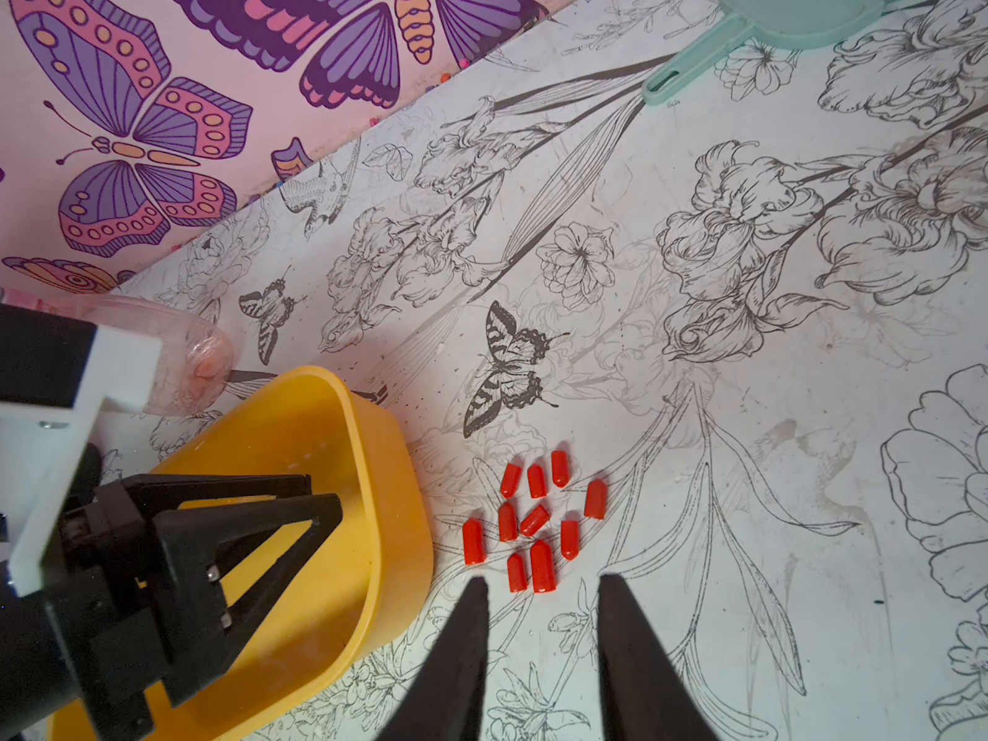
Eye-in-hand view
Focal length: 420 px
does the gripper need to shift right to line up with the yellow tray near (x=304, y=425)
nope
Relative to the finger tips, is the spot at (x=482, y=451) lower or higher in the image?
higher
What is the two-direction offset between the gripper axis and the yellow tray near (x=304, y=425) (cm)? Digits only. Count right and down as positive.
(-16.6, 7.6)
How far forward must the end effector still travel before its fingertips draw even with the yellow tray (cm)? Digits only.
17.5
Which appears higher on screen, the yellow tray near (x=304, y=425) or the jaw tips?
the yellow tray near (x=304, y=425)
